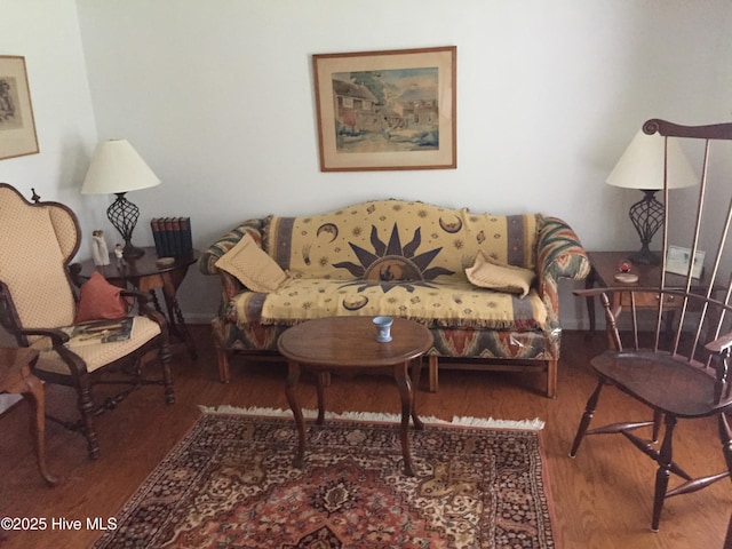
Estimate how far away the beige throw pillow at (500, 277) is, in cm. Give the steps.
Opposite edges: (466, 268), (529, 291)
Physical size ≈ 37.3 cm
Size in the image = √((529 - 466)² + (291 - 268)²) = 67 px
Focal length ≈ 610 px
Distance from the camera = focal length × physical size / size in the image = 610 × 37.3 / 67 = 339.6 cm
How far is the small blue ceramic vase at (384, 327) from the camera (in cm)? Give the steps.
Opposite edges: (383, 316), (383, 343)
Physical size ≈ 11.6 cm
Size in the image = 343 - 316 = 27 px
Distance from the camera = focal length × physical size / size in the image = 610 × 11.6 / 27 = 262.1 cm
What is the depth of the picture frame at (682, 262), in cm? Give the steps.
Opposite edges: (666, 258), (703, 265)
Physical size ≈ 19.7 cm
Size in the image = √((703 - 666)² + (265 - 258)²) = 38 px
Distance from the camera = focal length × physical size / size in the image = 610 × 19.7 / 38 = 316.2 cm
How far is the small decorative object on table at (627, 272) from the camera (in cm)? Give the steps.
Opposite edges: (614, 277), (638, 277)
Physical size ≈ 13.0 cm
Size in the image = 638 - 614 = 24 px
Distance from the camera = focal length × physical size / size in the image = 610 × 13.0 / 24 = 330.4 cm
